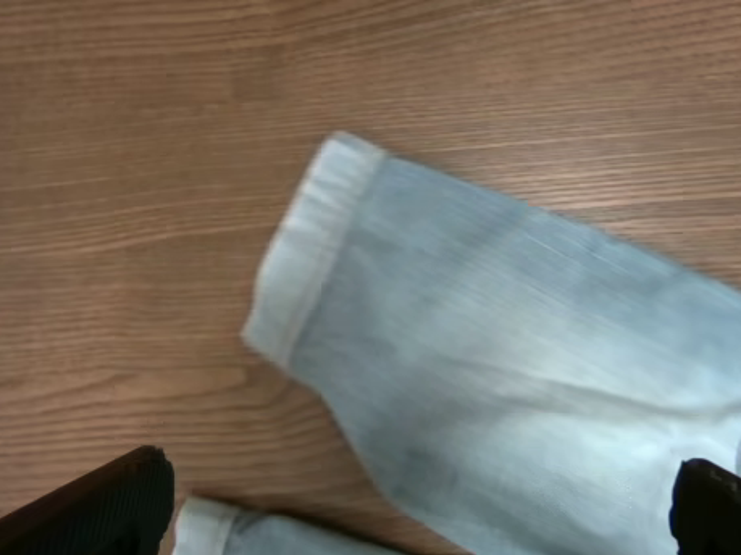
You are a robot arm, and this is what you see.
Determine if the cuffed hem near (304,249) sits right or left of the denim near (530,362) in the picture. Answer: Left.
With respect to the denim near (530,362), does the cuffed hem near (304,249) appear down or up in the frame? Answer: Up.
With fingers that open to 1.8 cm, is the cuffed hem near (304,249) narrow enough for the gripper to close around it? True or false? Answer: False.
